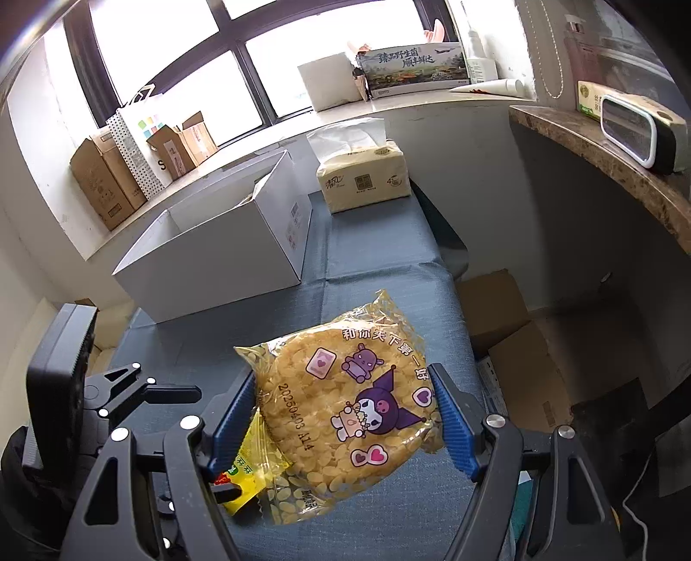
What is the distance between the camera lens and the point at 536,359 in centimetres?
50.6

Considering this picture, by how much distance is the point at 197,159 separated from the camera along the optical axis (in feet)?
2.514

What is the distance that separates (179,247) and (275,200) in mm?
130

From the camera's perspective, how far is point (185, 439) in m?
0.063

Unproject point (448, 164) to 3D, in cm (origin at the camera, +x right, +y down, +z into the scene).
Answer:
(21.7, -27.1, 45.3)

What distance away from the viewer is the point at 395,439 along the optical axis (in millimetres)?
86

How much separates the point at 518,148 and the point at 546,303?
0.575 meters

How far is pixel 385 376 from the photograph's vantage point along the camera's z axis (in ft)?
0.330

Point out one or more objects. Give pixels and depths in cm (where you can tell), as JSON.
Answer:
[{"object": "tissue pack", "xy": [363, 181], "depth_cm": 37.1}, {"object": "clear round rice-cracker pack", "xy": [346, 406]}, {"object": "open white box", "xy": [225, 255], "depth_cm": 28.3}, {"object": "stone counter", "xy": [626, 173]}]

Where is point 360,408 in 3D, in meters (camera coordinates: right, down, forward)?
(0.007, 0.042, 0.095)

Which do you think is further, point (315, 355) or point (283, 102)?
point (283, 102)

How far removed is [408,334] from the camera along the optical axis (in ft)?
0.393

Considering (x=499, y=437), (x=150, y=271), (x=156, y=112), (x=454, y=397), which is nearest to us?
(x=499, y=437)

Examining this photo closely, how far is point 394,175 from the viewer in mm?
360

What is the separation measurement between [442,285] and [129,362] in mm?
479

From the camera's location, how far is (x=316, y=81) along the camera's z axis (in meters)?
0.607

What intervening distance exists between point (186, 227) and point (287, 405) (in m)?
0.512

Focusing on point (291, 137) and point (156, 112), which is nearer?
point (291, 137)
